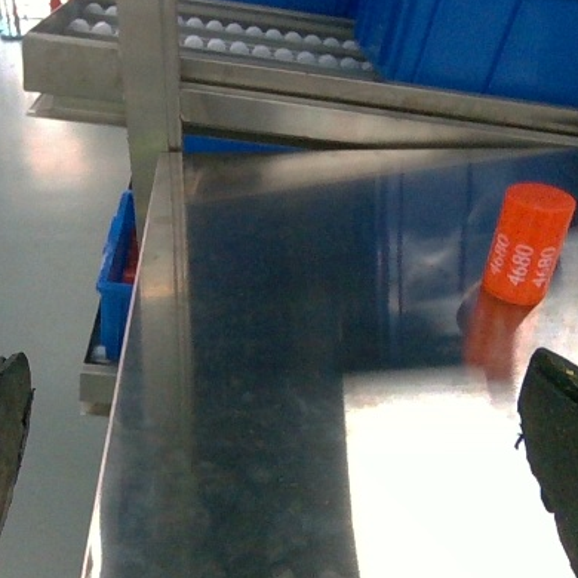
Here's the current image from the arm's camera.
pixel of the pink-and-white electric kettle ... can't see any pink-and-white electric kettle
